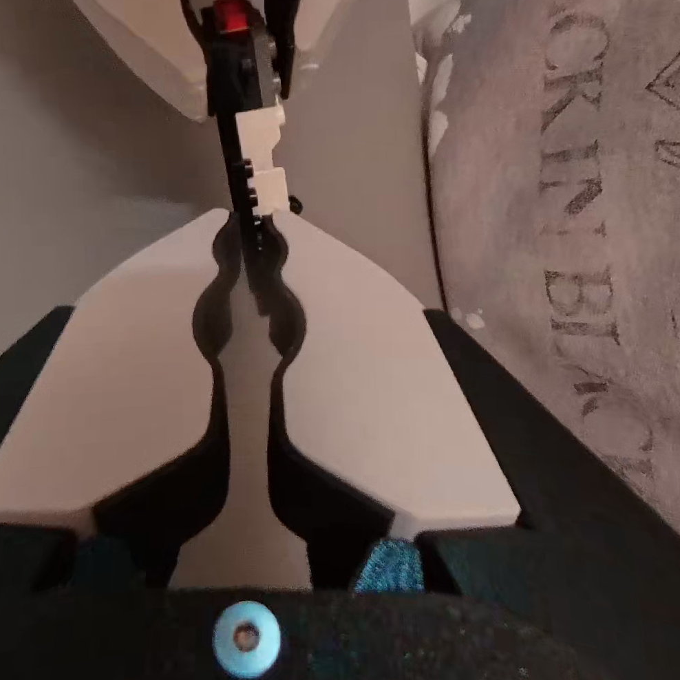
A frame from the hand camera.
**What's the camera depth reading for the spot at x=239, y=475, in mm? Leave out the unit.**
220

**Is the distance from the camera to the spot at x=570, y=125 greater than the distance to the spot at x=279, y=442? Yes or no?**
Yes

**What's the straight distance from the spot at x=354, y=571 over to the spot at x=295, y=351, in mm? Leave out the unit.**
32

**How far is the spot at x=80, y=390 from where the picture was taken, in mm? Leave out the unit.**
75

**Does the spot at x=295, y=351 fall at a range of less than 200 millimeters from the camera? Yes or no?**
Yes

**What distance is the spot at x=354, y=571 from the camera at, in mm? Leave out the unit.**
77

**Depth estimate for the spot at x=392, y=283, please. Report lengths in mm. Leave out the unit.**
104

